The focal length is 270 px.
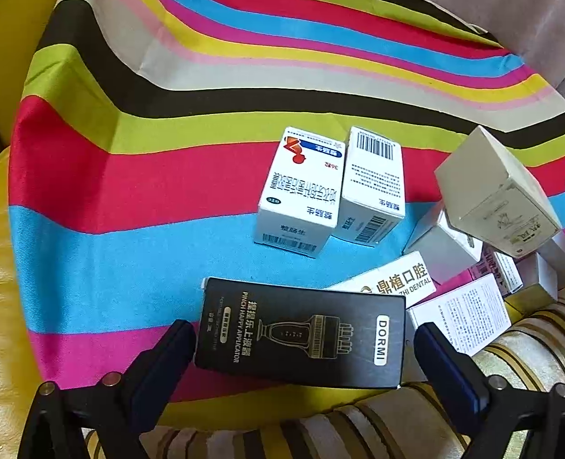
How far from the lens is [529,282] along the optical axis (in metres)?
0.15

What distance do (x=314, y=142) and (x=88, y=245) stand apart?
6.13 inches

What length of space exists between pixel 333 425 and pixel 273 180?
0.403ft

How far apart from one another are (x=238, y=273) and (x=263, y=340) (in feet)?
0.21

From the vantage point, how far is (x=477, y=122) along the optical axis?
33.9cm

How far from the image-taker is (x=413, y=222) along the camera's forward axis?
194mm

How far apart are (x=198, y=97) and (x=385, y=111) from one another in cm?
20.0

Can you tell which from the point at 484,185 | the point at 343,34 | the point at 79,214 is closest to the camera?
the point at 484,185

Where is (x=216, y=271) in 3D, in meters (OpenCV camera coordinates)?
(-0.038, 0.023, 0.151)

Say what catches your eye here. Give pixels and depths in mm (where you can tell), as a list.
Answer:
- striped cloth (177, 116): 207 mm
- black DORMI box (302, 336): 94 mm
- pink curtain (529, 6)
- cream box (498, 195): 111 mm

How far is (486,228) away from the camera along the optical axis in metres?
0.13

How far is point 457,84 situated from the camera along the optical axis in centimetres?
40.5

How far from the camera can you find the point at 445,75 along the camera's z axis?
1.338ft

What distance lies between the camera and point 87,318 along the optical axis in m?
0.12

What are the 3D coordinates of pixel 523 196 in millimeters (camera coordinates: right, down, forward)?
(133, -21, 106)

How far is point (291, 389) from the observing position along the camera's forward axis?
12.3 cm

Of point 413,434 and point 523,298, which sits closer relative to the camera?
point 413,434

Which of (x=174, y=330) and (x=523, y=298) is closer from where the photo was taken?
(x=174, y=330)
